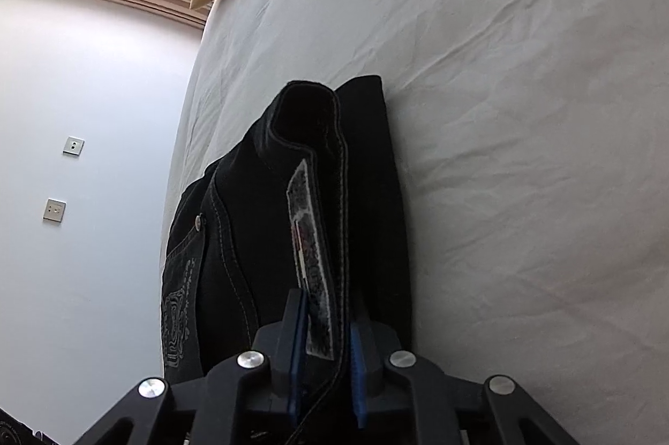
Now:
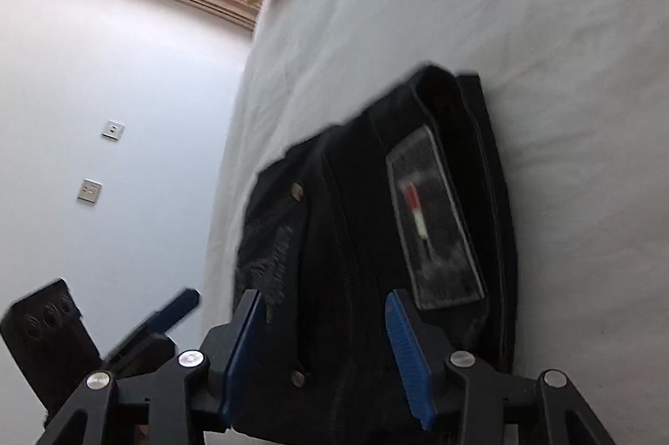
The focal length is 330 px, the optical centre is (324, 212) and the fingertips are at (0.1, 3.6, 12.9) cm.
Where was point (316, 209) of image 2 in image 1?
[211, 243]
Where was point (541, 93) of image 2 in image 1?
[453, 93]
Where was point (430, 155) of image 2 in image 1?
[301, 191]
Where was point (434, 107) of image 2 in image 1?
[315, 130]
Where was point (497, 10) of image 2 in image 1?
out of view
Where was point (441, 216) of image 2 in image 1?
[312, 259]
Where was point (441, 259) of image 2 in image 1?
[314, 305]
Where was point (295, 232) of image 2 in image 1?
[196, 266]
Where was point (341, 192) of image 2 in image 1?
[235, 226]
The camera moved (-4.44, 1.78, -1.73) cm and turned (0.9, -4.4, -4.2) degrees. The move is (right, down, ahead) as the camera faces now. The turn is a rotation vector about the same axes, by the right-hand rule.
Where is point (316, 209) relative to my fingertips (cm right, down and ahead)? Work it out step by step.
Match in image 1: (211, 243)
Lens distortion: small
Without the rotation = (211, 243) rotated by (-0.9, 4.4, 4.2) degrees = (236, 240)
Parallax in x = 236 - 316 = -80 px
Pixels from centre = 236 - 324 = -88 px
Depth = (focal length · move right - pixels from centre · move ahead) / parallax = (330 · (-4.44) - (-88) · (-1.73)) / (-80) = (-1465.2 - 152.24) / (-80) = -1617.44 / (-80) = 20.2 cm
Right of the camera = (x - centre x) · depth / focal length = (316 - 324) · 20.2 / 330 = -0.5 cm
Down from the camera = (y - centre y) · depth / focal length = (209 - 212) · 20.2 / 330 = -0.2 cm
Offset = (right, down, depth) - fingertips = (-0.5, -0.2, 20.2) - (0.1, 3.6, 12.9) = (-0.6, -3.8, 7.3) cm
Between the fingers? no
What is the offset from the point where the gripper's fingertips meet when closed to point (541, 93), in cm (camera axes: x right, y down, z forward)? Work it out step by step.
Match in image 1: (453, 93)
Lens distortion: too large to triangulate
Estimated depth ≈ 12.9 cm
Right of the camera ≈ 10.7 cm
Down from the camera ≈ -5.8 cm
Offset = (right, down, depth) - fingertips = (10.7, -5.8, 12.9) - (0.1, 3.6, 12.9) = (10.6, -9.4, 0.0) cm
Between the fingers? no
